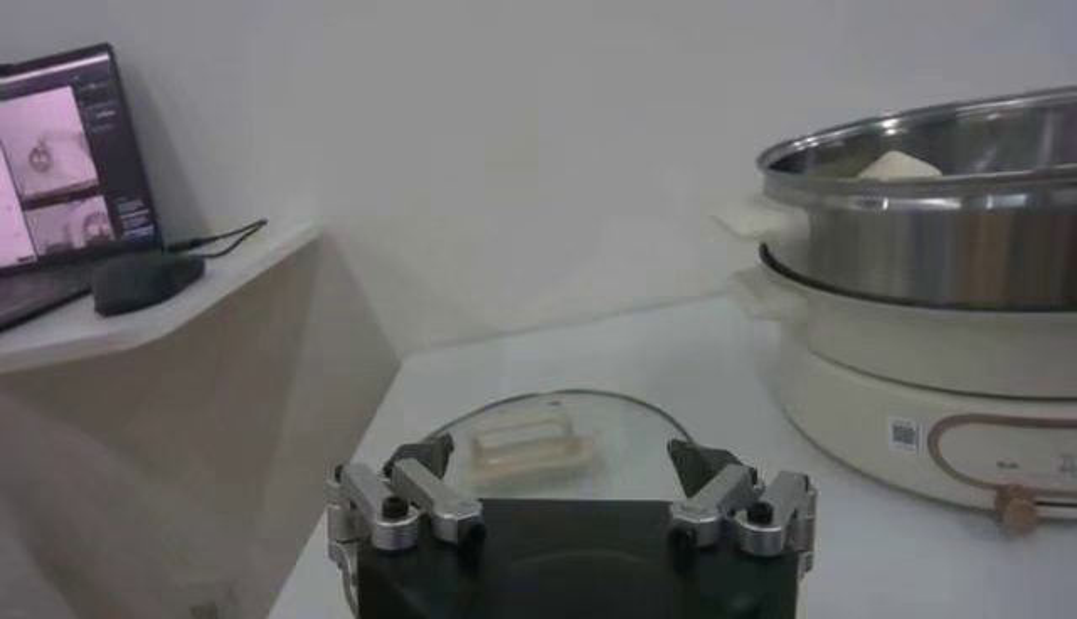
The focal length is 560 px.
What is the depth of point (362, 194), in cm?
71.8
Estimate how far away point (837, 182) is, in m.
0.32
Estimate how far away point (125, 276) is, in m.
0.47
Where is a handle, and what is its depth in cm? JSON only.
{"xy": [758, 219], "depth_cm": 37.8}
